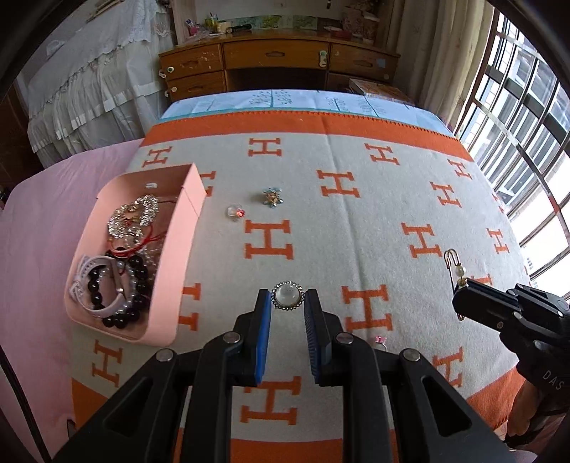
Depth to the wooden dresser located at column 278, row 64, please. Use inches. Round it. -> 31 in
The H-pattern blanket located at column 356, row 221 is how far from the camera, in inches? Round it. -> 9 in
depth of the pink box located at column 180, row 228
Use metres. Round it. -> 0.18 m
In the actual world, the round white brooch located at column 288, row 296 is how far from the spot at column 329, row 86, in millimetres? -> 1101 mm
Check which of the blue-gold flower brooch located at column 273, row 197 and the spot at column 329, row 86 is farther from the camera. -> The spot at column 329, row 86
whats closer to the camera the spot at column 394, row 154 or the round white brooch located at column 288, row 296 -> The round white brooch located at column 288, row 296
